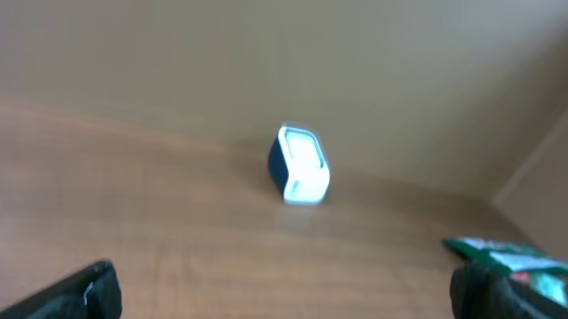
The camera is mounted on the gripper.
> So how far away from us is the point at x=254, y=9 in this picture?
58.0 centimeters
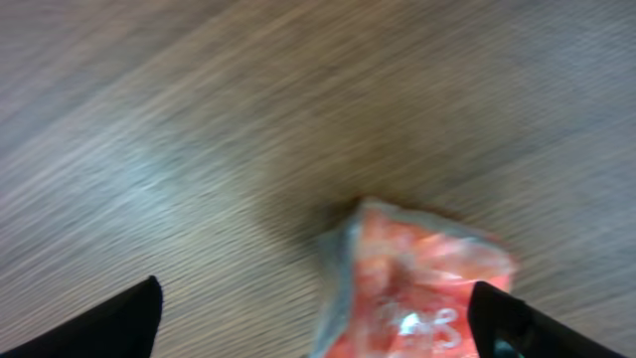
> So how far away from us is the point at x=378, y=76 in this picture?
12.3 centimeters
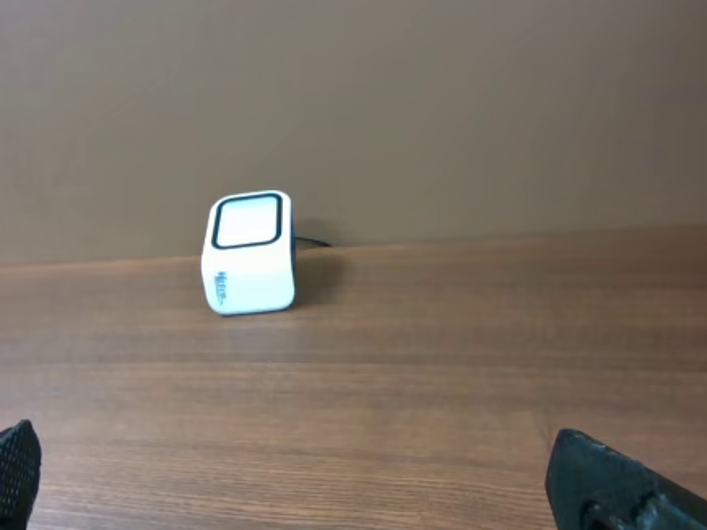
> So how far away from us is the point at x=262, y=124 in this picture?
58.3 centimeters
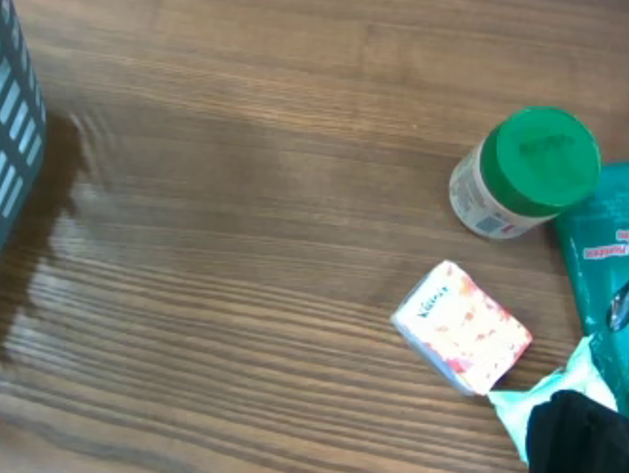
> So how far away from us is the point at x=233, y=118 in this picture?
45.5 centimeters
